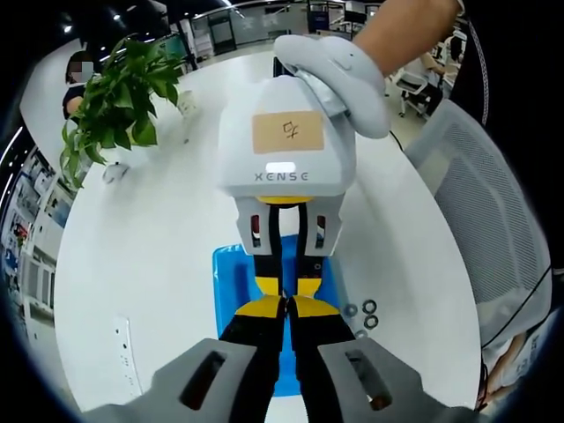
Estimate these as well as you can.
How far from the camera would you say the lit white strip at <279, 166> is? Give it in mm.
It's about 64 millimeters away.

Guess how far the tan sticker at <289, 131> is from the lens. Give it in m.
The camera is 0.062 meters from the tan sticker at <289, 131>.

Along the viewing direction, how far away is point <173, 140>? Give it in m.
About 0.431 meters.

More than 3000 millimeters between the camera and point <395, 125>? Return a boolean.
false

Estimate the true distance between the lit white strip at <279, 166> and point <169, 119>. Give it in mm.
It's about 706 millimeters.

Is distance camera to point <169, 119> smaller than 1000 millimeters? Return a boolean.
true

